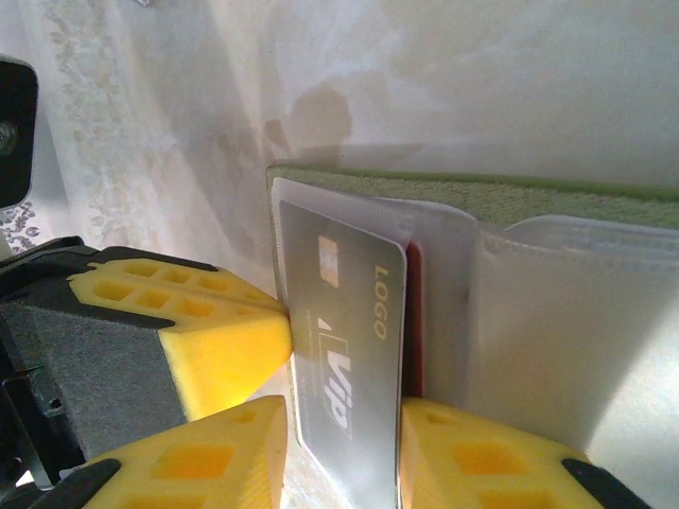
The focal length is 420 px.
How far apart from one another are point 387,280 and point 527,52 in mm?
48

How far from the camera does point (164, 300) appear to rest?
122 millimetres

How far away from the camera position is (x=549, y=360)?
7.5 cm

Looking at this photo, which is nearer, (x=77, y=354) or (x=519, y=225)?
(x=519, y=225)

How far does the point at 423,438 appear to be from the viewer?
0.233 feet

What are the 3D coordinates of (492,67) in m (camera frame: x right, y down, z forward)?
(0.026, -0.033, 0.071)

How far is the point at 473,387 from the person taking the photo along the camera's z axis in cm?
9.0

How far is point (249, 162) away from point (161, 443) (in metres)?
0.098

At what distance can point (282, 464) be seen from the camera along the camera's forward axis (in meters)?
0.088

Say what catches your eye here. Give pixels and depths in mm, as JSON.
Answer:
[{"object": "grey card", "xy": [345, 318], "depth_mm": 103}, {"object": "green card holder", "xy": [477, 191], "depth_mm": 79}]

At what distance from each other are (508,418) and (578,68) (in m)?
0.066

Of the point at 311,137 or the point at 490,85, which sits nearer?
the point at 490,85

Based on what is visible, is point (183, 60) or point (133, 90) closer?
point (183, 60)

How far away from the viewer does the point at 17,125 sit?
0.124 m

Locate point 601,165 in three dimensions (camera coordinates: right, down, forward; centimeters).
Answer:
(3.9, -1.4, 6.2)

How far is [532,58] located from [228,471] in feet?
0.260

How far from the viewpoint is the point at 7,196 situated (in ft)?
0.421

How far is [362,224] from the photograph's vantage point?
99 mm
